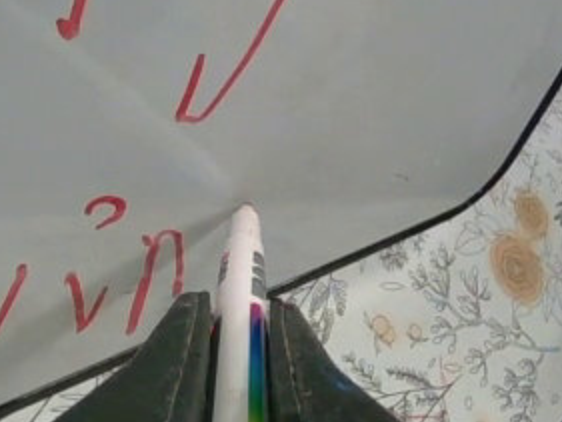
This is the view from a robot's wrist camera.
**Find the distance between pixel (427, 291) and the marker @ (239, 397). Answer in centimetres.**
27.4

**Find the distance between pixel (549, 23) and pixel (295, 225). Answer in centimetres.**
10.3

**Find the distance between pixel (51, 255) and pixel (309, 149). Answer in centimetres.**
7.7

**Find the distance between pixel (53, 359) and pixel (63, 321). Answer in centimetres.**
1.9

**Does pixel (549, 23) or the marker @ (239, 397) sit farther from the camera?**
pixel (549, 23)

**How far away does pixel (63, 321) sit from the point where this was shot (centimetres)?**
20.8

